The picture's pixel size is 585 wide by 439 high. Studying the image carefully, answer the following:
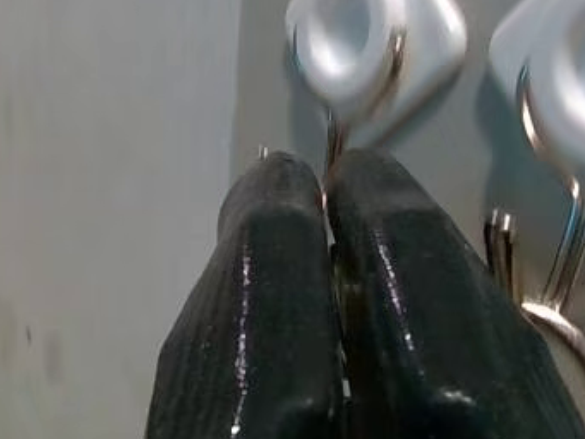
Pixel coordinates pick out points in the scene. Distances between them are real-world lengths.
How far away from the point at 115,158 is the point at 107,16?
0.062 meters

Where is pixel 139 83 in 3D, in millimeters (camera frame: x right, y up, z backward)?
(-60, 53, -267)

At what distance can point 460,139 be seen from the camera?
0.133m

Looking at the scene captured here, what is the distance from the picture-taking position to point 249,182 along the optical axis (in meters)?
0.096

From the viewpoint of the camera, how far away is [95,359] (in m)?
0.321

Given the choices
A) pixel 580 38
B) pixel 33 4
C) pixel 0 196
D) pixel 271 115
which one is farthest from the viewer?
pixel 0 196

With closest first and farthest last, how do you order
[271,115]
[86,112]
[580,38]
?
[580,38] → [271,115] → [86,112]

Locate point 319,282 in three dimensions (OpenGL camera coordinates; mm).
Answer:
(3, -6, -69)

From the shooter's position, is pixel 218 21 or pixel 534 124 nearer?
pixel 534 124

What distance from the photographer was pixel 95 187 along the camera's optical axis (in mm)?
311

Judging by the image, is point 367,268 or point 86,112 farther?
point 86,112

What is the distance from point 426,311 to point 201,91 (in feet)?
0.571

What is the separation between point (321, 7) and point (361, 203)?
0.285 ft

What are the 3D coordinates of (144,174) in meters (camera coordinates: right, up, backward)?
(-0.057, 0.018, -0.267)

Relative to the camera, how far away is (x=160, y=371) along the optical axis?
0.222ft

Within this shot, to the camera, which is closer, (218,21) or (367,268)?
(367,268)

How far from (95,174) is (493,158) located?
223 millimetres

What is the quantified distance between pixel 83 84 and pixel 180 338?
0.903 ft

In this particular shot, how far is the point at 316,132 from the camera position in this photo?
0.557ft

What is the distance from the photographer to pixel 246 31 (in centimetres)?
20.0

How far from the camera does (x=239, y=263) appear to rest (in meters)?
0.070

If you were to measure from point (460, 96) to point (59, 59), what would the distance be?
269 millimetres

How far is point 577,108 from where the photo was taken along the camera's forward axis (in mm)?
108
